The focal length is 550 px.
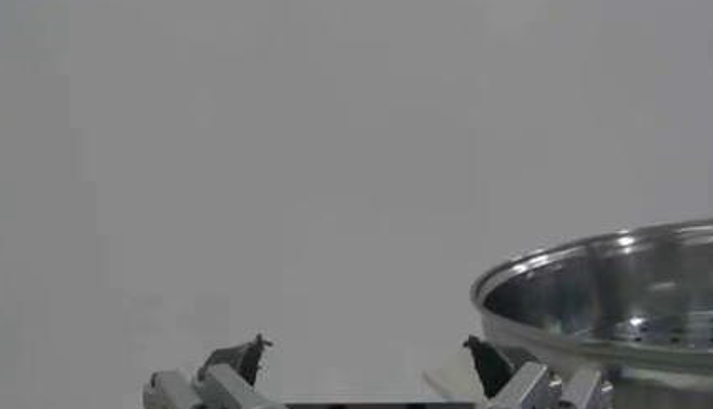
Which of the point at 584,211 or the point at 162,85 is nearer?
the point at 162,85

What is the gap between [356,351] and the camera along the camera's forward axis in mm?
646

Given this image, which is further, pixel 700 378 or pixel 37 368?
pixel 37 368

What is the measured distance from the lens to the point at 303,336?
0.637 metres

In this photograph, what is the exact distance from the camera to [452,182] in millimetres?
641

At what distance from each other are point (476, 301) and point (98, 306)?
1.509 feet

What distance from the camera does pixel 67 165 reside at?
58.9 centimetres

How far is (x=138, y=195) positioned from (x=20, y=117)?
14.9cm

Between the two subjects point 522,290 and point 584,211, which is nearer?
point 522,290

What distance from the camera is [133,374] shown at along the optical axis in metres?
0.617

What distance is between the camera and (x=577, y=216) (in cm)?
66.1

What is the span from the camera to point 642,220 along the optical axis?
67.2 centimetres

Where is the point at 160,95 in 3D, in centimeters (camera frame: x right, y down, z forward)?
(-21.5, -11.9, 59.5)

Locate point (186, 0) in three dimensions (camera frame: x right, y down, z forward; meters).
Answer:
(-0.183, -0.219, 0.589)

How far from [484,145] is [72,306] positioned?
506 mm

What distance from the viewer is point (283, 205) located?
62.1cm

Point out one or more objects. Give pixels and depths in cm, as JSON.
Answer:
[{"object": "steamer", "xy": [702, 315], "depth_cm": 40.5}]

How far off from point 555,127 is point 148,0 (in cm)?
47.7
